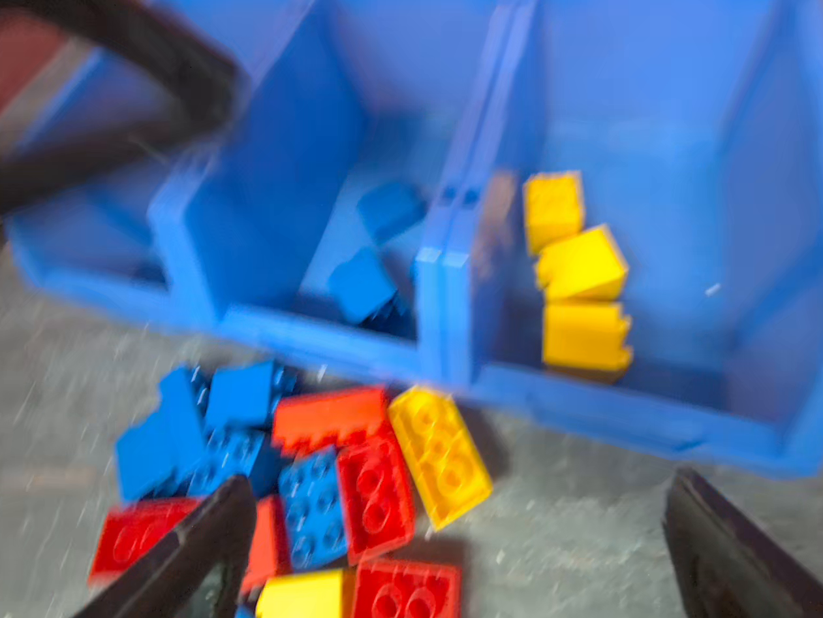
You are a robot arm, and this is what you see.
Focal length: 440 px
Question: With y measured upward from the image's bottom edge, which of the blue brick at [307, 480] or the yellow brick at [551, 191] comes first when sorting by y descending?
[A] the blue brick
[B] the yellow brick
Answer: [B] the yellow brick

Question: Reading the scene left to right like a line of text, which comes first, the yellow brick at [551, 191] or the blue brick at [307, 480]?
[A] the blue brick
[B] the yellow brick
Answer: [A] the blue brick

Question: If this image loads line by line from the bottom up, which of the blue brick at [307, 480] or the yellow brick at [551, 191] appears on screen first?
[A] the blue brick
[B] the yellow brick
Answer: [A] the blue brick

